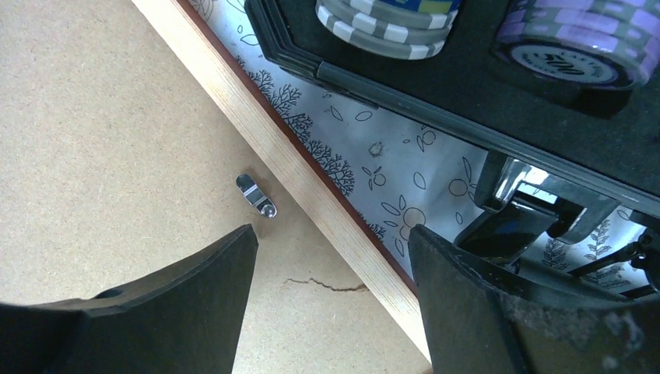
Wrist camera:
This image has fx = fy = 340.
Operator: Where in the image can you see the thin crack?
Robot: (x=323, y=284)
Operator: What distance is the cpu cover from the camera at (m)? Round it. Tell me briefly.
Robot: The camera can't see the cpu cover from here.
